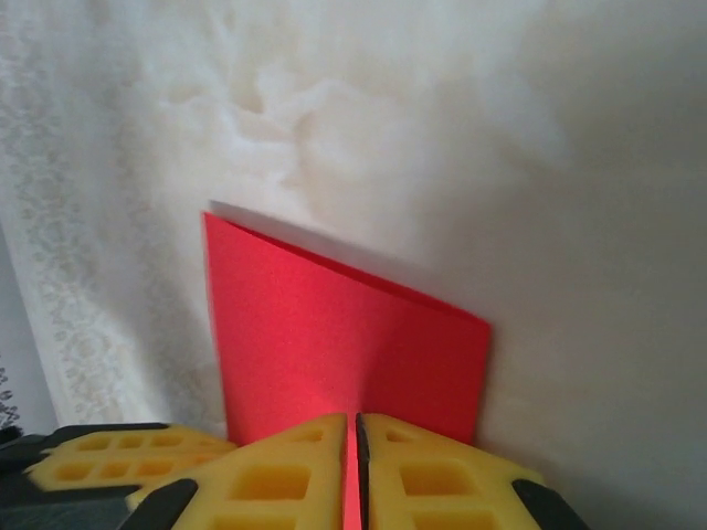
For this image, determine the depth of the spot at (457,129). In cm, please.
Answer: 6.7
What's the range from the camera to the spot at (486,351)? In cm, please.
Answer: 7.3
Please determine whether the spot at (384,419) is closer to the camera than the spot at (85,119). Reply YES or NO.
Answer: YES
